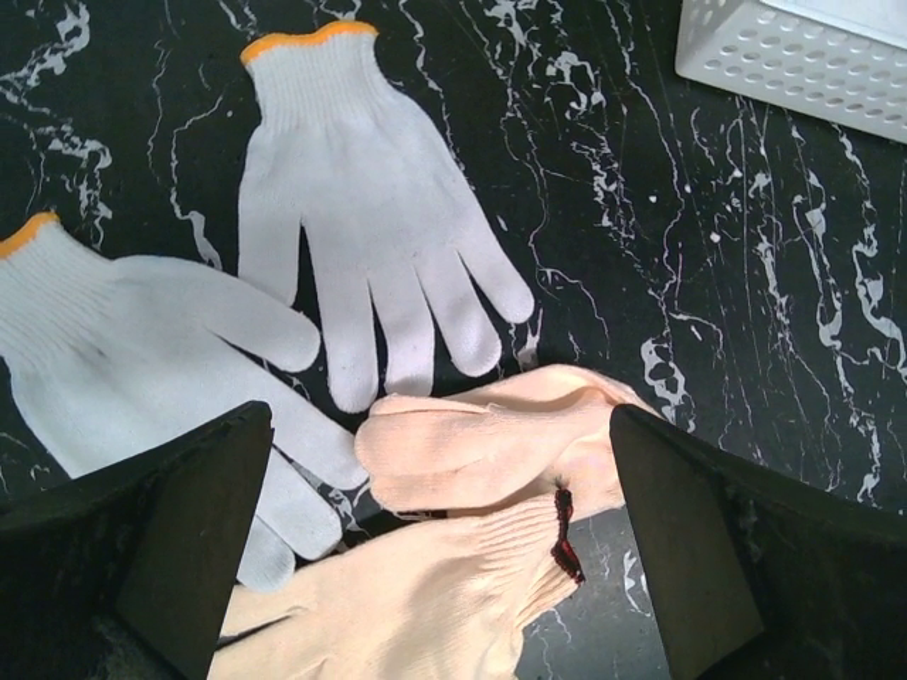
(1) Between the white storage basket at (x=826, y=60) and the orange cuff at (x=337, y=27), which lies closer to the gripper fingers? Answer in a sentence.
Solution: For the white storage basket at (x=826, y=60) versus the orange cuff at (x=337, y=27), the item nearer the tool tip is the orange cuff.
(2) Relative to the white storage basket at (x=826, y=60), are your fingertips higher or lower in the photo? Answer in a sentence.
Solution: In the photo, the fingertips appear lower than the white storage basket at (x=826, y=60).
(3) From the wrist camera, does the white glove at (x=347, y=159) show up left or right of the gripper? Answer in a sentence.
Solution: In the photo, the white glove at (x=347, y=159) is found to the left of the gripper.
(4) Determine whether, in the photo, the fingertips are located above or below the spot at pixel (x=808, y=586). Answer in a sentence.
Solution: In the photo, the fingertips are above the spot at pixel (x=808, y=586).
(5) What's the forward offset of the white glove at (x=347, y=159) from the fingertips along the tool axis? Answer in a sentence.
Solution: Along the gripper's pointing direction, the white glove at (x=347, y=159) lies ahead of the fingertips by 7.7 inches.
